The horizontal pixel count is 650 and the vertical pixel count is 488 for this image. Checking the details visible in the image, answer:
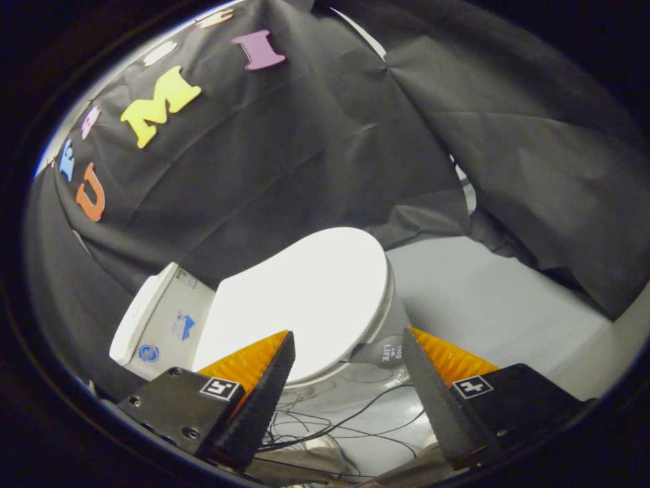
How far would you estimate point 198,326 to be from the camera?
0.453 m

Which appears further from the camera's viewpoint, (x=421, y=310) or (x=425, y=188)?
(x=425, y=188)

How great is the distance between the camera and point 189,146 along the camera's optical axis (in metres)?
0.716

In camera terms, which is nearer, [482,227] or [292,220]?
[482,227]

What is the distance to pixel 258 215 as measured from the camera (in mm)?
974

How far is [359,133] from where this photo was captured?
741 mm

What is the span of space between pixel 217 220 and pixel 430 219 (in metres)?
0.950

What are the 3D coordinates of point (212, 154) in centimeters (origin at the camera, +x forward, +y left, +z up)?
(76.7, 49.6, 43.2)

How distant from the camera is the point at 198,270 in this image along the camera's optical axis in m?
1.101

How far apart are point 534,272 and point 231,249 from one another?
1.247m

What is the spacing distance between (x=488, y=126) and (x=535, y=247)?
0.375 meters

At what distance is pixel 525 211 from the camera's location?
0.354 m

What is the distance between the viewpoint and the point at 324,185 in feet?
3.021

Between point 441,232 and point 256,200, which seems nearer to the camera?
point 441,232

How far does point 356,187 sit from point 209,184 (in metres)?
0.659

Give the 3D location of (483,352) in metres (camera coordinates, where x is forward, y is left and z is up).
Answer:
(0.325, -0.341, -0.277)

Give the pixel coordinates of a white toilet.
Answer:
(311,298)

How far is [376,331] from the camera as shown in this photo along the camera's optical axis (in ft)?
0.781
